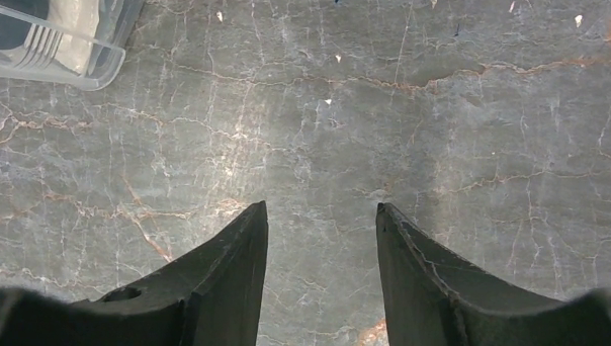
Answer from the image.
The picture puts the spot at pixel x=176, y=165 at a depth of 26 centimeters.
The distance from the camera to the spot at pixel x=573, y=197 is 22 centimeters.
The segment joining the spot at pixel x=330, y=108 and the spot at pixel x=483, y=127 has a length of 8 centimeters.
